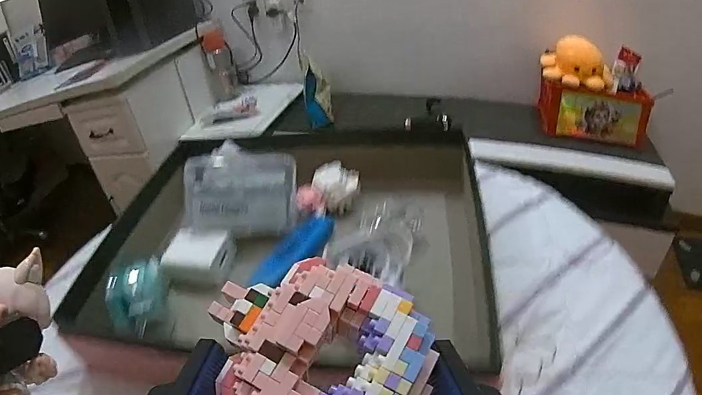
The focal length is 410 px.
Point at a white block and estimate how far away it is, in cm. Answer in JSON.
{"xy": [198, 259], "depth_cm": 30.1}
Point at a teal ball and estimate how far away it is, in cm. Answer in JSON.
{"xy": [131, 293], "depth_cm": 25.7}
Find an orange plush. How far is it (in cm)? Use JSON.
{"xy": [576, 58], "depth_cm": 82.4}
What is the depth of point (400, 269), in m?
0.241
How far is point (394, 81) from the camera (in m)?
1.262
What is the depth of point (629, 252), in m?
0.924
